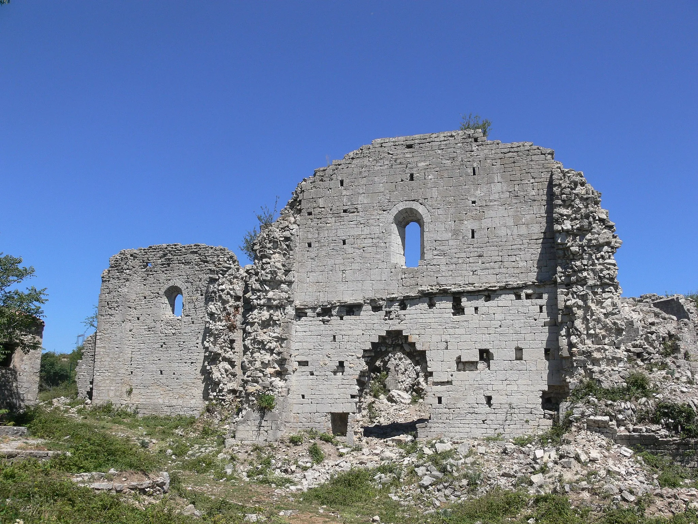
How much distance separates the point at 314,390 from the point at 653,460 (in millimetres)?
8146

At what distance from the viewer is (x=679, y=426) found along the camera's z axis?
42.9 ft

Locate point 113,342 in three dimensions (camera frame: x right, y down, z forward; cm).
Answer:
(-826, 282, 2273)

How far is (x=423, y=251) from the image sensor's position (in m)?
17.1

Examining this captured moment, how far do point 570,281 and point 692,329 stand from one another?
12.0 ft

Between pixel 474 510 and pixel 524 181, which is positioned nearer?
pixel 474 510

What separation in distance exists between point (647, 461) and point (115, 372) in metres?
17.0

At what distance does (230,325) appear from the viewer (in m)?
20.6

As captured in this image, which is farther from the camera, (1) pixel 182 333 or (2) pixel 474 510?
(1) pixel 182 333

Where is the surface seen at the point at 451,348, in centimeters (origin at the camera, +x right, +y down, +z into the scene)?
(255, 216, 1622)

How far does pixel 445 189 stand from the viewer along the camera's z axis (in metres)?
17.3

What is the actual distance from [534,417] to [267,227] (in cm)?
879

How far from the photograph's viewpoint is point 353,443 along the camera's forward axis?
54.0ft

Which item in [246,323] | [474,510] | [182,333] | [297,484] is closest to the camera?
[474,510]

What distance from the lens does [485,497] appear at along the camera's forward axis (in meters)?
12.6

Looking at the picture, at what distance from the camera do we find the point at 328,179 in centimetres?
1847

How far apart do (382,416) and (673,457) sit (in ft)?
29.5

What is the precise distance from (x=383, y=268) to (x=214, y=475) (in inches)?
262

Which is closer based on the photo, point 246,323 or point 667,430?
point 667,430

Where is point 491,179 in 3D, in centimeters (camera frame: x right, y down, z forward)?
(373, -215, 1692)

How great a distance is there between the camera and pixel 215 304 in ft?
69.1

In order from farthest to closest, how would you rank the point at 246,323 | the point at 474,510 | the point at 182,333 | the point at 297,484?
the point at 182,333, the point at 246,323, the point at 297,484, the point at 474,510

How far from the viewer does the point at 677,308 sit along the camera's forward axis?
17.7m
